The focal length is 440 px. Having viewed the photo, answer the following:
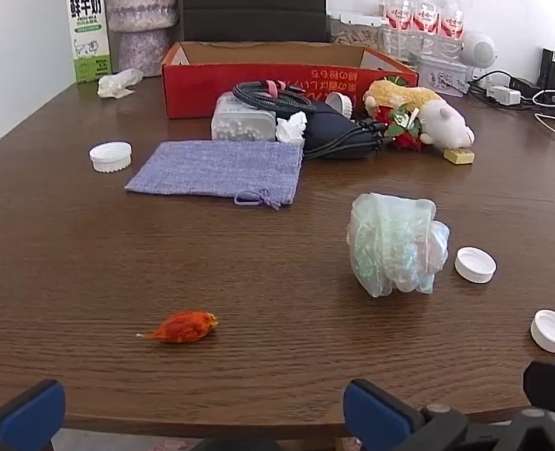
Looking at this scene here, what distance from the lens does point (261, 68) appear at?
51.3 cm

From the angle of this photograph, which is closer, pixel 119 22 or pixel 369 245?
pixel 369 245

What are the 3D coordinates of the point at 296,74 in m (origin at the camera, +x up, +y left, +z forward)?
(0.188, -0.028, 0.523)

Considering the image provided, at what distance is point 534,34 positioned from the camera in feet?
2.779

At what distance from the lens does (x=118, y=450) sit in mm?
738

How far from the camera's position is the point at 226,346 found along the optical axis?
0.222 m

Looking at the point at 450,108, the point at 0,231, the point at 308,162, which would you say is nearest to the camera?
the point at 0,231

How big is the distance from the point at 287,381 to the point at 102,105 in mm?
550

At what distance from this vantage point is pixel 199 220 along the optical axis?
32.6 cm

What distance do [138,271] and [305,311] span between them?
11.0 cm

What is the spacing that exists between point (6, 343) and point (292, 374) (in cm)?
16.2

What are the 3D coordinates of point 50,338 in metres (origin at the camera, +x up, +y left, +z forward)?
(-0.062, 0.126, 0.215)

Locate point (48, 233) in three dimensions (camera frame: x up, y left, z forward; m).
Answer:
(-0.003, 0.174, 0.304)

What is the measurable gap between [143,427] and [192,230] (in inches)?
6.41

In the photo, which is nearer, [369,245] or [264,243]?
[369,245]

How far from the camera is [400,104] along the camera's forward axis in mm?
495

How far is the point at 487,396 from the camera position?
0.201 metres

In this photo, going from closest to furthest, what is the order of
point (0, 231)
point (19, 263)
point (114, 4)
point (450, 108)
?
point (19, 263)
point (0, 231)
point (450, 108)
point (114, 4)

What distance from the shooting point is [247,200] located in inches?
13.84

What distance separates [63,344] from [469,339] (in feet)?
0.765

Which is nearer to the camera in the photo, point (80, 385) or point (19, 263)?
point (80, 385)

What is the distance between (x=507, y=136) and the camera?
59.4cm

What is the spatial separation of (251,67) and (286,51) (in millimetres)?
243
